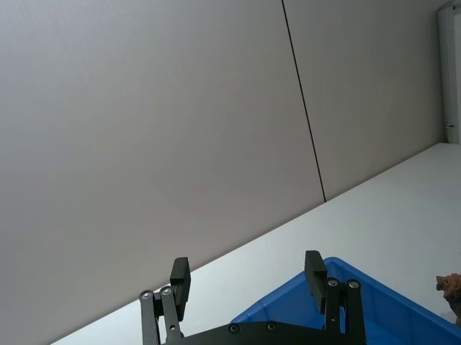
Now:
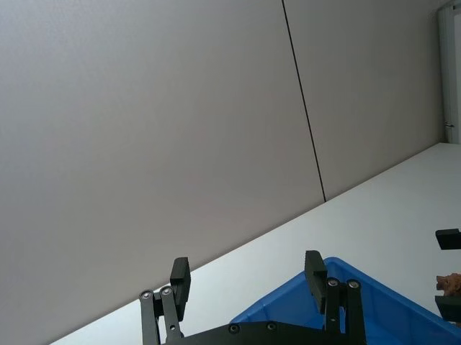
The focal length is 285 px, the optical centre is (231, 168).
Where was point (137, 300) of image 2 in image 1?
[137, 301]
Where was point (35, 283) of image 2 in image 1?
[35, 283]
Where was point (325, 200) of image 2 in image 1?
[325, 200]
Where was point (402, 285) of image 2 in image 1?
[402, 285]
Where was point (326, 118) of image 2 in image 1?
[326, 118]
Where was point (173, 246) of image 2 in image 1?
[173, 247]
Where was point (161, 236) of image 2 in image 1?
[161, 237]
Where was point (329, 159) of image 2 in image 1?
[329, 159]
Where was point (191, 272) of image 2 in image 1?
[192, 272]
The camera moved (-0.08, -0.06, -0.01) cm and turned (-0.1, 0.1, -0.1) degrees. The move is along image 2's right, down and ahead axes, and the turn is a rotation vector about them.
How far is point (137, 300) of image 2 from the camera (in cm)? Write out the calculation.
In image 1: (137, 301)
Lens distortion: small
Corrected for the turn = (137, 301) rotated by (0.1, -0.1, 0.1) degrees = (136, 300)
Shift in x = 136 − 137 = -1 px, too small to triangulate
Estimated depth ≈ 53.0 cm
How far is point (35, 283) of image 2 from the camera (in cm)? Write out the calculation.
In image 1: (35, 283)
Lens distortion: small
Corrected for the turn = (35, 283) rotated by (0.1, -0.1, 0.1) degrees = (34, 282)
Shift in x = 34 − 35 = -1 px, too small to triangulate
Estimated depth ≈ 47.3 cm
